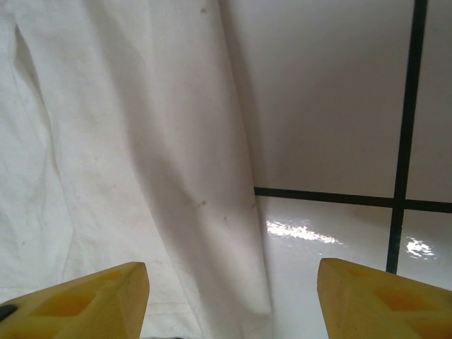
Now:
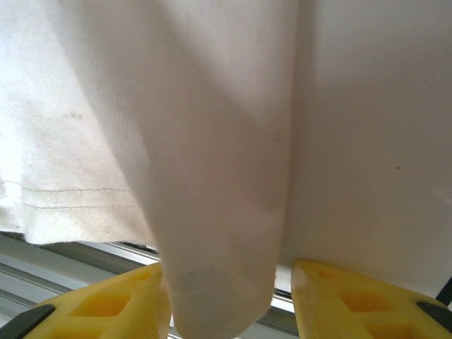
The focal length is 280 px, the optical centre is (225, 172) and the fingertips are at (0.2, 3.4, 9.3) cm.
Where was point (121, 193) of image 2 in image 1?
[181, 305]
